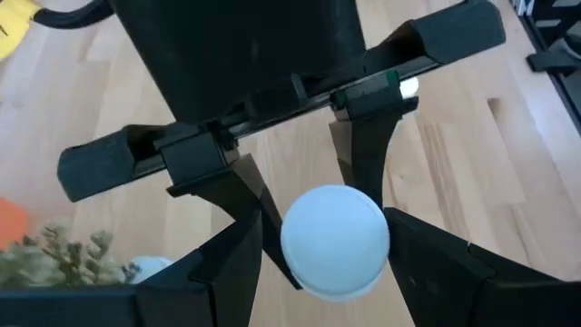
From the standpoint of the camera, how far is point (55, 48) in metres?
0.388

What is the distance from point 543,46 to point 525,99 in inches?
3.90

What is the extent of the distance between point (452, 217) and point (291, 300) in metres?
0.181

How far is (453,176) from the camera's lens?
0.317 m

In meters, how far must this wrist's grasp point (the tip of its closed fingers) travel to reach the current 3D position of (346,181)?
0.047

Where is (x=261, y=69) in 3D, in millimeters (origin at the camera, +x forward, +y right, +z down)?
(67, -7, -22)

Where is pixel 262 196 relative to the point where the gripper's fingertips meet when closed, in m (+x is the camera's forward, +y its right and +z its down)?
(0.029, -0.024, -0.005)

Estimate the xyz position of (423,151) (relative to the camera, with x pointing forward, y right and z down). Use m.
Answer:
(0.329, 0.147, -0.018)

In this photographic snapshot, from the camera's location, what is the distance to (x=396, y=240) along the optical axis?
93mm

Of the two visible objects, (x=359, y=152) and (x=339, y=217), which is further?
(x=359, y=152)

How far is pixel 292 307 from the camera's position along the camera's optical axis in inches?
10.47

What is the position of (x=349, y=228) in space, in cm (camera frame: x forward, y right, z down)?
(9.8, 1.9, 2.0)

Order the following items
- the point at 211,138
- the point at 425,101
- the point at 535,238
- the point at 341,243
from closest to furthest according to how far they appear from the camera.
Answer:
the point at 341,243 → the point at 211,138 → the point at 535,238 → the point at 425,101

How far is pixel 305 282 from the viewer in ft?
0.309

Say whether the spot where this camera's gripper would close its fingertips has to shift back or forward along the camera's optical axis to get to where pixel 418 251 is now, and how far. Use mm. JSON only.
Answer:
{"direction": "back", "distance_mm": 30}

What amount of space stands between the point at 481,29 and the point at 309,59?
0.083m

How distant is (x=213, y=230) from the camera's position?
29.4 cm

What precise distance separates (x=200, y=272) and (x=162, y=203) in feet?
0.884

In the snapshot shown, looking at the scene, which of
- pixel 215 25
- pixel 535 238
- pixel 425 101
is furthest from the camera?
pixel 425 101

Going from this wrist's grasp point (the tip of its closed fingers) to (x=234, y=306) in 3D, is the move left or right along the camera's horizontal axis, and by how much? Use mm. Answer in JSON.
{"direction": "left", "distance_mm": 25}

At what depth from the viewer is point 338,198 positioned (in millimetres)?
103

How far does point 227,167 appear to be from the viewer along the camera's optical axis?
0.116 m

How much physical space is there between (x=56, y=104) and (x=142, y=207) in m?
0.182

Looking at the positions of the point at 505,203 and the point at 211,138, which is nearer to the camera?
the point at 211,138

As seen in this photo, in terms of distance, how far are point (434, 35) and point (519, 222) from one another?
280 mm

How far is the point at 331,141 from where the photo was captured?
0.334 m

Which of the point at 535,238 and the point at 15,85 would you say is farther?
the point at 15,85
